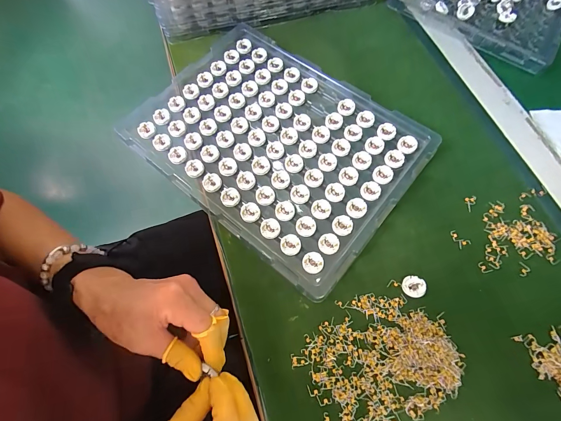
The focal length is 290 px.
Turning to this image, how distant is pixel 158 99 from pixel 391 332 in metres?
0.419

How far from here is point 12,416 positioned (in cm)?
21.0

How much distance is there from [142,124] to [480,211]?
1.456 feet

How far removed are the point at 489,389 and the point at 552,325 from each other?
0.315 ft

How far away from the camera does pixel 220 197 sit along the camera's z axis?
1.151ft

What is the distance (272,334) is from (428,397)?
0.520ft

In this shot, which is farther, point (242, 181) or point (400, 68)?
point (400, 68)

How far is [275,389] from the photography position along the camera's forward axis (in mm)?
283

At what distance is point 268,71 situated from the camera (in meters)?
0.418

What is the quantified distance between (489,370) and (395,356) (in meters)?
0.093

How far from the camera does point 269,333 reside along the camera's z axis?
0.302 metres

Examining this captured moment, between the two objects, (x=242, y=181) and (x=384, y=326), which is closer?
(x=384, y=326)

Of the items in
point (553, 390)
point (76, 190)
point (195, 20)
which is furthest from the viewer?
point (76, 190)

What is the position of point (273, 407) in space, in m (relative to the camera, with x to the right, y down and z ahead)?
(-0.007, 0.190, 0.278)

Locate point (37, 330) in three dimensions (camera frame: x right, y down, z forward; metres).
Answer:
(-0.207, 0.103, 0.246)

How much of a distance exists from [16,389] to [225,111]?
34.8 centimetres

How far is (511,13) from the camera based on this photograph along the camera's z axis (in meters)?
0.456

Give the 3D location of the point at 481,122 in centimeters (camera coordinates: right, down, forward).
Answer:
(27.1, -11.9, 38.8)

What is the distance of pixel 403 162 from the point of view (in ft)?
1.182

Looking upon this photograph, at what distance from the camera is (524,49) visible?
43.0cm

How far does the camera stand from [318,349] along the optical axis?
0.294 metres

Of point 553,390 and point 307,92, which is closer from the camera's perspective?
point 553,390

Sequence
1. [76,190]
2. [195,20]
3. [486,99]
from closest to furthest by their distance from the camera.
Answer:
1. [486,99]
2. [195,20]
3. [76,190]
